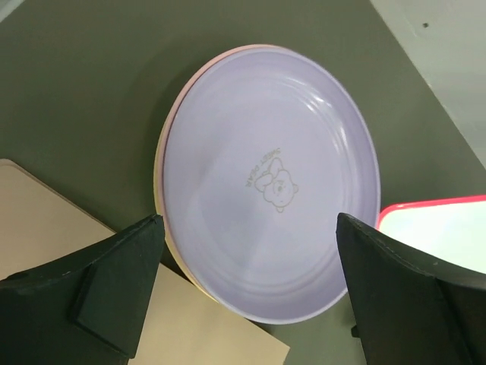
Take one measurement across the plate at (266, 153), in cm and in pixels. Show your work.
Physical size ~ 18.9 cm
Edges: (216, 299), (317, 64)
Size in the image = sqrt((317 - 216)**2 + (299 - 64)**2) = 256 px
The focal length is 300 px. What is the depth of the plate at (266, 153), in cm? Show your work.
Distance = focal length * physical size / size in the image = 300 * 18.9 / 256 = 22.1 cm
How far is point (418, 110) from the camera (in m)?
0.40
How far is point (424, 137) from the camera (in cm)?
40.9
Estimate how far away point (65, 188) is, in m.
0.18
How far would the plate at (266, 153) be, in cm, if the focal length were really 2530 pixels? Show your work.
Distance = focal length * physical size / size in the image = 2530 * 18.9 / 256 = 186.8 cm
